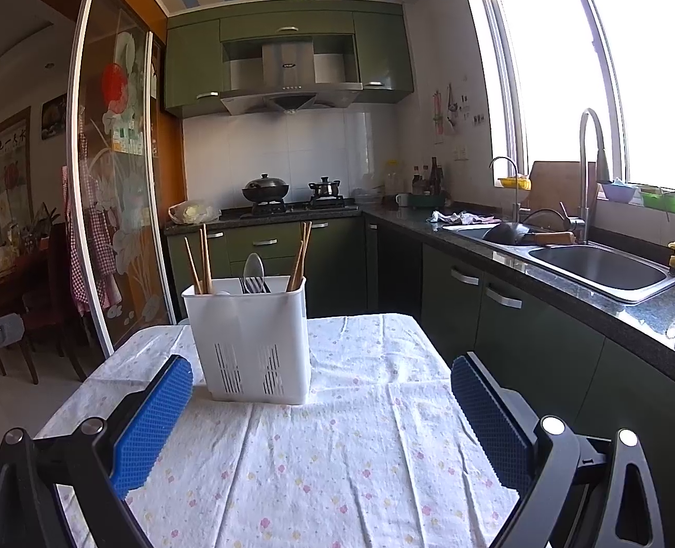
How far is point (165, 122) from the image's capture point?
1849 mm

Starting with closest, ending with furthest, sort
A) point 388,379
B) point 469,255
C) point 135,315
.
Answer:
point 388,379 < point 469,255 < point 135,315

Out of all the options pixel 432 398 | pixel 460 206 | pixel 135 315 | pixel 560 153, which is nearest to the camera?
pixel 432 398

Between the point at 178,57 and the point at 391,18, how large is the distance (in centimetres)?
156.7

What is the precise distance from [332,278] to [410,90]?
4.764ft

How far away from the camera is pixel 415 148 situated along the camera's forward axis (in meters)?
2.213

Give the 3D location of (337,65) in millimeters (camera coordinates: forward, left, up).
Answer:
(2159, -24, 1662)

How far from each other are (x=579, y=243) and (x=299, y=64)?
2.011 metres

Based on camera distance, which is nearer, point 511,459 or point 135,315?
point 511,459

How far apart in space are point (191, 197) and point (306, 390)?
232.6 cm

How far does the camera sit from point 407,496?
0.239m

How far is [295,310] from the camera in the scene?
1.125 ft

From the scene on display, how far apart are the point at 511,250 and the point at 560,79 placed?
0.984 metres

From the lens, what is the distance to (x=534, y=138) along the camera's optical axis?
4.139 feet

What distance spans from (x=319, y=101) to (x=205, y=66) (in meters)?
0.863

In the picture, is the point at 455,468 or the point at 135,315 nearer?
the point at 455,468

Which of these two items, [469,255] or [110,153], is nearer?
[469,255]

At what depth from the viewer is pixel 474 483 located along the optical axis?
0.239m

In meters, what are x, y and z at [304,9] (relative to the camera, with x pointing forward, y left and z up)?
(1.677, 0.195, 1.867)

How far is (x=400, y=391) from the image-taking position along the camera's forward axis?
1.305 ft

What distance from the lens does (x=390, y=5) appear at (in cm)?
174.0

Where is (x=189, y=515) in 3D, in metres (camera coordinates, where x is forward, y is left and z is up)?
(0.209, 0.133, -0.226)

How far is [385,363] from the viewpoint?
0.471m
